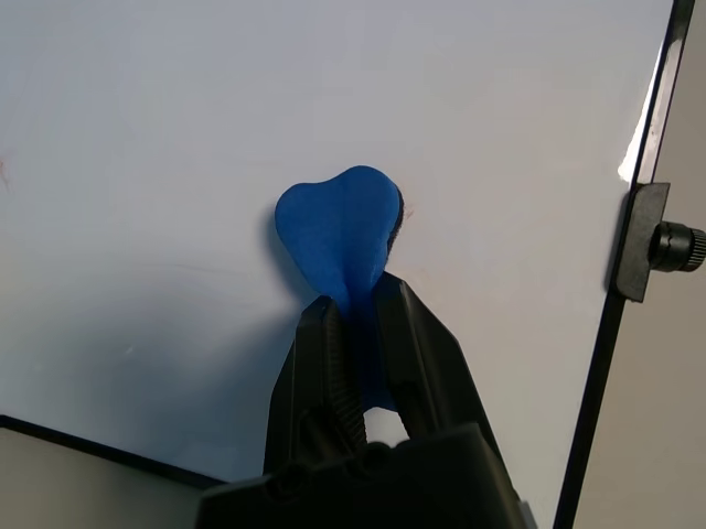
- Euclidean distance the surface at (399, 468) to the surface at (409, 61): 13 cm
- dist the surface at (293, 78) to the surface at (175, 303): 9 cm
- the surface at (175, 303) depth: 16 cm
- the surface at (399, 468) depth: 6 cm
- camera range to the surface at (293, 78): 15 cm
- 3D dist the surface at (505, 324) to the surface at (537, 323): 1 cm
